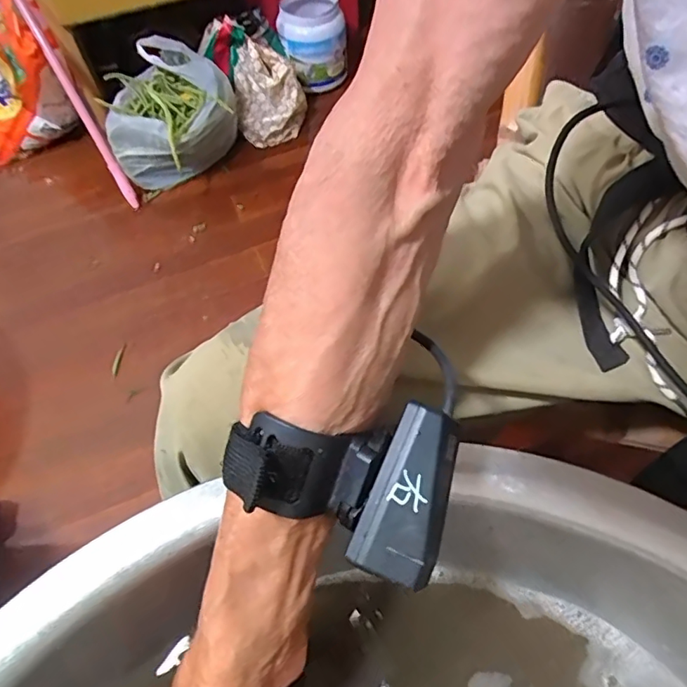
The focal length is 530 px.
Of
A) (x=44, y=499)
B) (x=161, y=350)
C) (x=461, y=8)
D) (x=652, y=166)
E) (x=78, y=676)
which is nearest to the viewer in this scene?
(x=461, y=8)

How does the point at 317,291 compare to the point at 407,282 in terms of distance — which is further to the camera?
the point at 407,282

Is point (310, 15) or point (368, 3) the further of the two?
point (368, 3)

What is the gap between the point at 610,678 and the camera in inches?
10.49

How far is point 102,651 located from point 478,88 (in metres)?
0.291

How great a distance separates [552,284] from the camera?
1.133 ft

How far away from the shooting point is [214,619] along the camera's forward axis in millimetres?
204

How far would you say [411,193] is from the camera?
20.4 centimetres

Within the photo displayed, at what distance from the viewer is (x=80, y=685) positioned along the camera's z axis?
0.814 ft

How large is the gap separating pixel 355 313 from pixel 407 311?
1.14 inches

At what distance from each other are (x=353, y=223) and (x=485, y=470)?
13.8cm

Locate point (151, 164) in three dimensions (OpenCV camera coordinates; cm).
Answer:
(-35.3, -33.0, 96.8)

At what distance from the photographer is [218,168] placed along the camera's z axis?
1050 millimetres

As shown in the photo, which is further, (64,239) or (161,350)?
(64,239)

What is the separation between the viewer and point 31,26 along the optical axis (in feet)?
2.990

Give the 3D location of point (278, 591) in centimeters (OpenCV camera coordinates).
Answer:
(-2.6, 10.0, 21.2)

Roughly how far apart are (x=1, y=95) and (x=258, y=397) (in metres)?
1.177

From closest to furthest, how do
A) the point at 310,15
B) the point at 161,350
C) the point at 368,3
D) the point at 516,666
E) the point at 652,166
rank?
the point at 516,666 → the point at 652,166 → the point at 161,350 → the point at 310,15 → the point at 368,3

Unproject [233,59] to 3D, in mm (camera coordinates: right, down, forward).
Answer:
(-220, -569, 1055)

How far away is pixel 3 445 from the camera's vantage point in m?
0.723

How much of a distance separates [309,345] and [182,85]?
95.8 cm

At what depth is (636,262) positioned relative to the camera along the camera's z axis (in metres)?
0.335

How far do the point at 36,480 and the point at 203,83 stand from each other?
0.763 m
